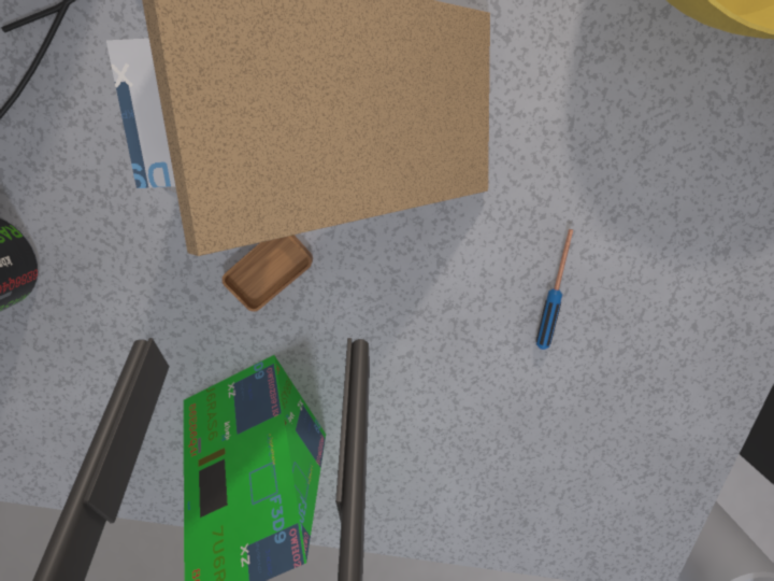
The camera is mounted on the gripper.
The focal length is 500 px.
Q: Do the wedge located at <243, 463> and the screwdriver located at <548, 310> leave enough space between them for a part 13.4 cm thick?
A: yes
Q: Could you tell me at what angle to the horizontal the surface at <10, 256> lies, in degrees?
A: 90
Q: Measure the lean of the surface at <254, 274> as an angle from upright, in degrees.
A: 90
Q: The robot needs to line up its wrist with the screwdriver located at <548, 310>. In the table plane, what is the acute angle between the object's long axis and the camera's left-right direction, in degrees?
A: 83
